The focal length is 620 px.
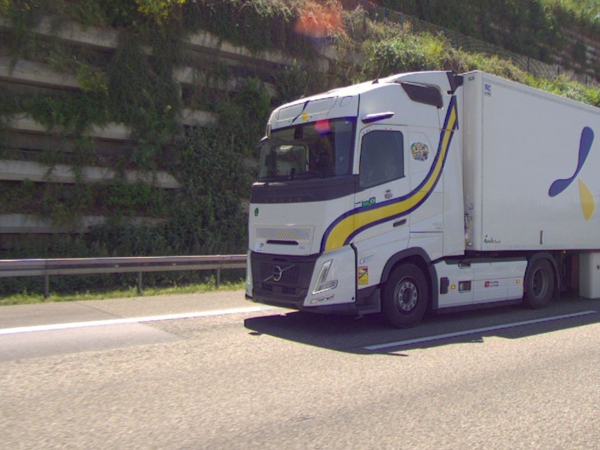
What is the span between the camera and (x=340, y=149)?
11306 millimetres

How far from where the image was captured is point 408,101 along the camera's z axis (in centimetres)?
932

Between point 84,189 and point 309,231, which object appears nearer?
point 309,231

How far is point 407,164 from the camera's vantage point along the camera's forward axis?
9700mm

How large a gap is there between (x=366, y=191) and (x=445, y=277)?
2227mm

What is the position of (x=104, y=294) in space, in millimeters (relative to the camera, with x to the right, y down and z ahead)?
(-3881, 1328, 12422)

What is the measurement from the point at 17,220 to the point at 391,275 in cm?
1009

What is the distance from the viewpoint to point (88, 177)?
16.3 meters

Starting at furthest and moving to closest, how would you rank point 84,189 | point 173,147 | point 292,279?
point 173,147, point 84,189, point 292,279

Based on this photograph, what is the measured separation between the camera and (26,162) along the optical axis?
1533 cm

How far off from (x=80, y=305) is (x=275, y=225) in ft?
12.7

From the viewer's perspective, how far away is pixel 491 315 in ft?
33.9

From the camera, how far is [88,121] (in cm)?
1639

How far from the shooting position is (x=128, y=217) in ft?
54.3

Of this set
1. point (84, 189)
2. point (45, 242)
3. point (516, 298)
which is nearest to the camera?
point (516, 298)

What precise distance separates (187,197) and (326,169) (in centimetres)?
748

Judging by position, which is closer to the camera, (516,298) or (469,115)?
(469,115)

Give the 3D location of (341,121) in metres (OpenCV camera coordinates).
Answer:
(0.63, -1.51, 9.38)

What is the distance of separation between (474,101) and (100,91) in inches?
412

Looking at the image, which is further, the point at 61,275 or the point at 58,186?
the point at 58,186

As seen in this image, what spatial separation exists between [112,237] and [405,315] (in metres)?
9.69

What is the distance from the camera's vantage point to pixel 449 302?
9760 mm

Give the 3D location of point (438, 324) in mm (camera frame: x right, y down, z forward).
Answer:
(2121, 1454, 9323)
